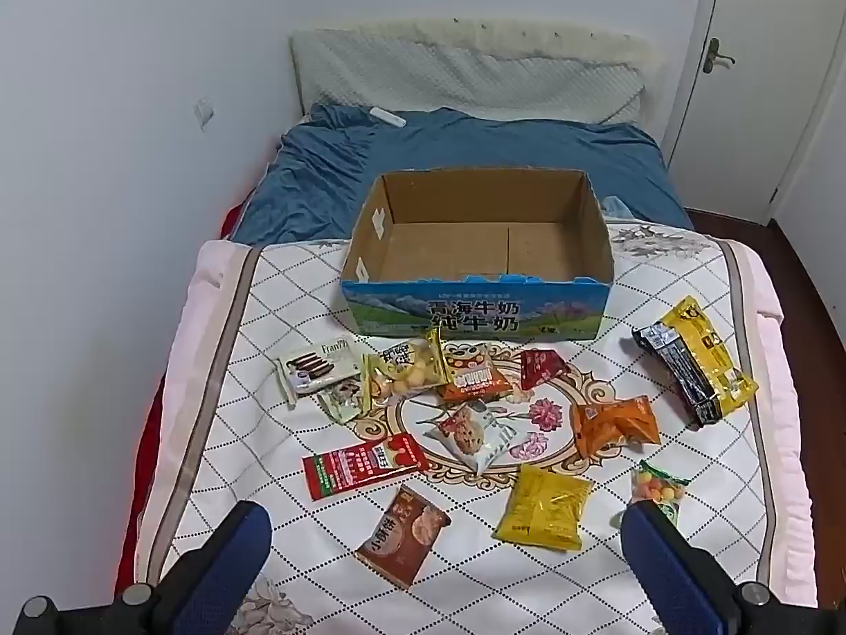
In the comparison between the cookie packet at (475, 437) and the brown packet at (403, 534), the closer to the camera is the brown packet.
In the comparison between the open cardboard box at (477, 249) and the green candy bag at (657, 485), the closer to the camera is the green candy bag.
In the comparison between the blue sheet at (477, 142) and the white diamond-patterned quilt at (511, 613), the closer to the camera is the white diamond-patterned quilt.
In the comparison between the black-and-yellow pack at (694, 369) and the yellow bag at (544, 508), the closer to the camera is the yellow bag.
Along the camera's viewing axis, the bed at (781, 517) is 41 centimetres out.
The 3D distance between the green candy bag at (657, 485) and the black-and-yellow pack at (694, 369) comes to 16 centimetres.
